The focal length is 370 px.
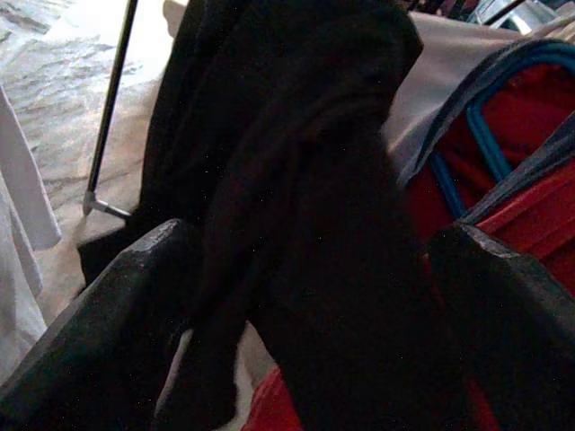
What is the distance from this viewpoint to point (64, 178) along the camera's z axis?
2.866 ft

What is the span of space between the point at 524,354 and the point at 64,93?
121.0cm

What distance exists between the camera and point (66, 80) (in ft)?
3.395

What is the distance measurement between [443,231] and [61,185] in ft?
3.167

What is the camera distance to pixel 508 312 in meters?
0.070

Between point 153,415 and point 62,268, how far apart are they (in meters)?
0.840

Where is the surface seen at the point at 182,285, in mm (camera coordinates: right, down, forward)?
(-26, 18, 89)

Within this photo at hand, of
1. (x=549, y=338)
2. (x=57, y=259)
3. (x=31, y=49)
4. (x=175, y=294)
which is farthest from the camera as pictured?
(x=31, y=49)

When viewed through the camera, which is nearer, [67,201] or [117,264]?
[117,264]

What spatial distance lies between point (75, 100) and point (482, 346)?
1.178m

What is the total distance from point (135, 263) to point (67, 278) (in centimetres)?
83.0

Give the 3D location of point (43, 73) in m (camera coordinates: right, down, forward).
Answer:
(-0.695, -0.393, 1.024)

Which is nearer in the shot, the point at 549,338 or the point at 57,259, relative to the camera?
the point at 549,338

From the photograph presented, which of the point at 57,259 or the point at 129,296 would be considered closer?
the point at 129,296

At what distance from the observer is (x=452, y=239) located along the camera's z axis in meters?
0.091

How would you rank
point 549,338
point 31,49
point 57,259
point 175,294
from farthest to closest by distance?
point 31,49
point 57,259
point 175,294
point 549,338

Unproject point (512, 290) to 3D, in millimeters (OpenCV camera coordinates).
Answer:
(43, 15, 69)

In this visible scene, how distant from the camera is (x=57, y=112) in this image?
3.173 feet

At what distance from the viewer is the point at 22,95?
0.963 meters

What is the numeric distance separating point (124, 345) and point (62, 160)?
3.296 feet

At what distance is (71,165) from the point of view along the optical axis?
898 mm

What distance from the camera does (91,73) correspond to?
1.084 m

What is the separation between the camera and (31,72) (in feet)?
3.325
